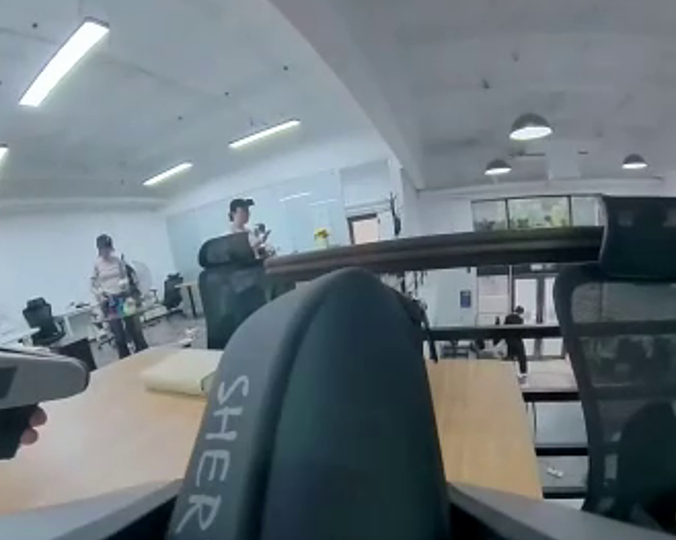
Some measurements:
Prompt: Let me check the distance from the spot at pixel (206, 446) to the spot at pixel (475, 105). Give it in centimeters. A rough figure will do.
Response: 536

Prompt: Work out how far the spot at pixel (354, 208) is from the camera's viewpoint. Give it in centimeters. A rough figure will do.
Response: 528

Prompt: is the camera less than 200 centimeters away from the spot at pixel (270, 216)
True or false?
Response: false

